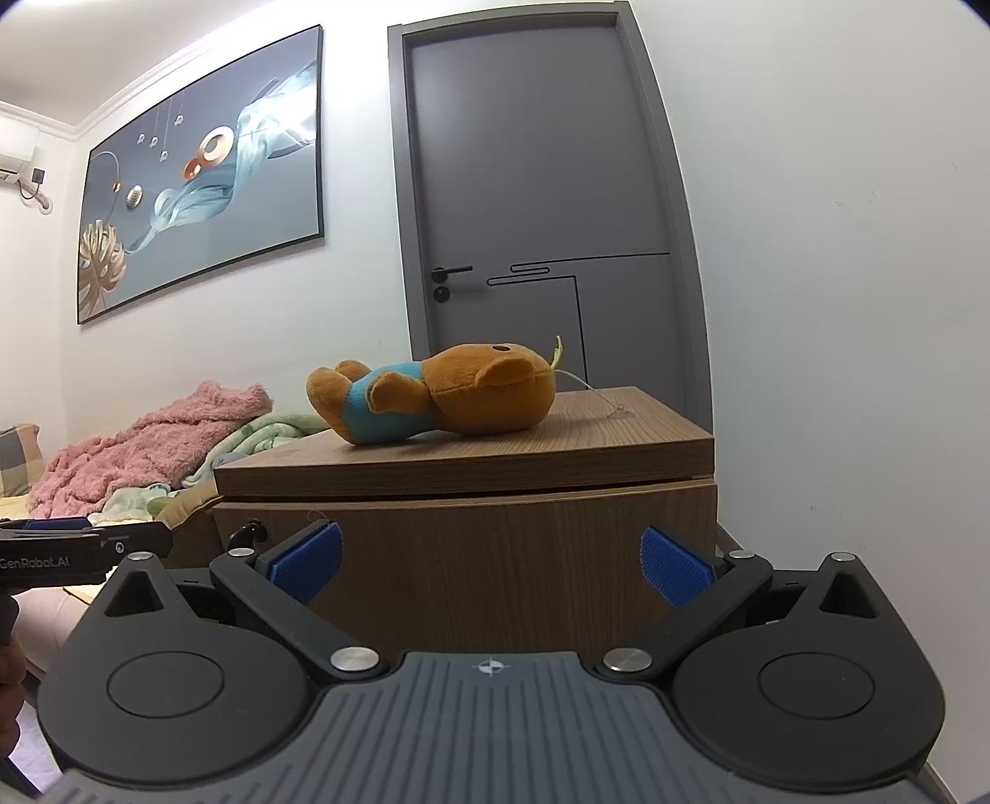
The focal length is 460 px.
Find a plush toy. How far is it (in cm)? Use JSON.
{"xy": [472, 389], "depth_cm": 33.9}
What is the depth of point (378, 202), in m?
1.410
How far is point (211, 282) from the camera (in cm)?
149.5
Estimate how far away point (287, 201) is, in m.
1.412
